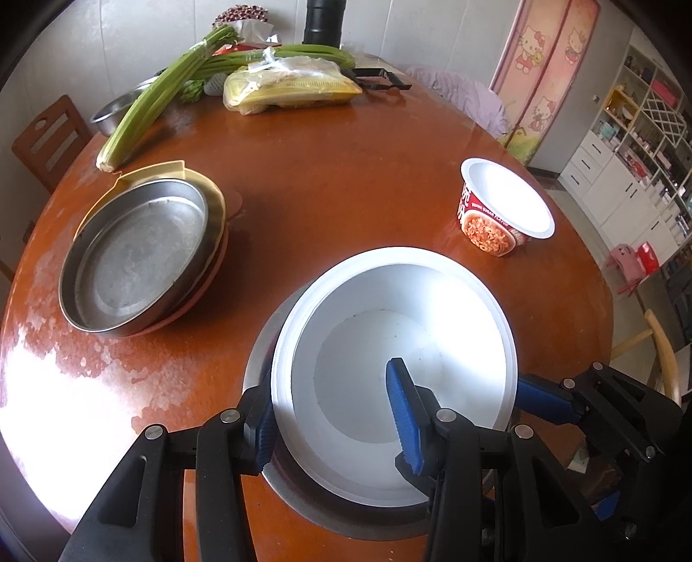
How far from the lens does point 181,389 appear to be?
0.471ft

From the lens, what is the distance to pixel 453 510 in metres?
0.042

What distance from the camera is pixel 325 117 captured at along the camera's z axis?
332 millimetres

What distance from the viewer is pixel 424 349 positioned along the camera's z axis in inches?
5.56

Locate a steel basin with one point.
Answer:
[117,108]

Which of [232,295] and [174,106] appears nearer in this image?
[232,295]

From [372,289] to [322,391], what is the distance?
0.179 ft

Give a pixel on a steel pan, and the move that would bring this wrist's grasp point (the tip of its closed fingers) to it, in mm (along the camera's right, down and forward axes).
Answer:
(134, 255), offset (-158, -66, 27)

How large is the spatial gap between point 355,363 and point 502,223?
167mm

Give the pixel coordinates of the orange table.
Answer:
[346, 173]

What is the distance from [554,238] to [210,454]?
0.404m

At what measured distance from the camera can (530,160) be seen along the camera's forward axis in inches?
67.89

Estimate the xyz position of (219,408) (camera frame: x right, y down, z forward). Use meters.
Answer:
(-0.075, 0.070, 0.142)

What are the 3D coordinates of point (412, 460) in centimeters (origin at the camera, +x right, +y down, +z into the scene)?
(2.3, 5.2, 7.0)

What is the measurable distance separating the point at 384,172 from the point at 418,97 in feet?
1.213

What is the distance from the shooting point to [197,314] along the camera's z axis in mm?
170

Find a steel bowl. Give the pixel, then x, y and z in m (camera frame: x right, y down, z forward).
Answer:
[312, 497], at (-0.013, 0.088, 0.091)

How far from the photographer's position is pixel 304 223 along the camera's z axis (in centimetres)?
22.1

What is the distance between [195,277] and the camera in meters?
0.143

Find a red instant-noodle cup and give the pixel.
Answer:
[502, 208]

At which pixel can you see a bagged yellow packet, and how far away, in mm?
(294, 87), 298 mm

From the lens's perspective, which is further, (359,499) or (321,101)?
(321,101)

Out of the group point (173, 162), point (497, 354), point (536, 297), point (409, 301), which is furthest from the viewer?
point (536, 297)
